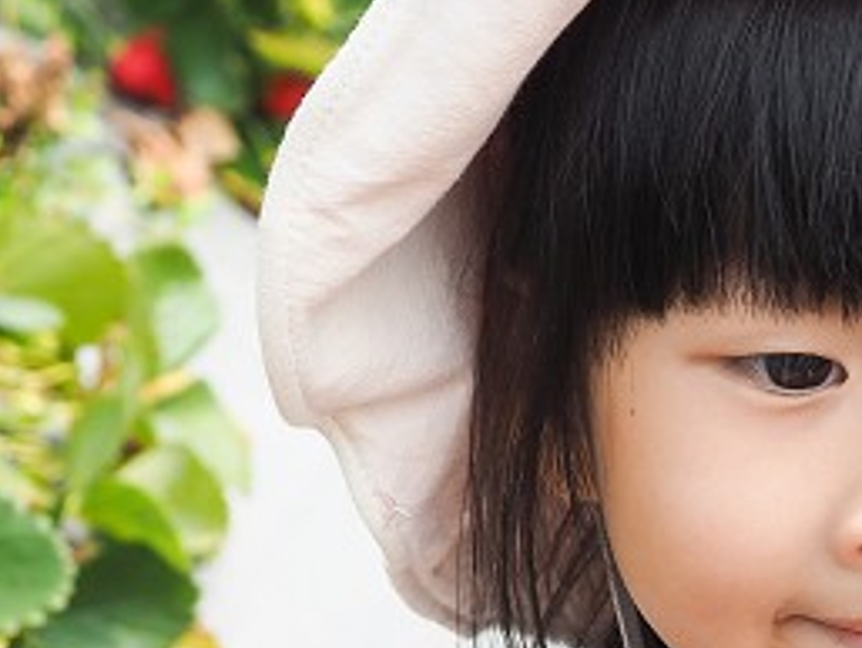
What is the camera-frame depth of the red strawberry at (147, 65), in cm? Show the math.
Opposite edges: (148, 28), (148, 108)
True size parallel to the image plane: about 6.7 cm
Size in pixels = 108 - 28 = 80 px
Focal length: about 3240 px
Depth = focal length * true size / size in pixels = 3240 * 6.7 / 80 = 271.4 cm
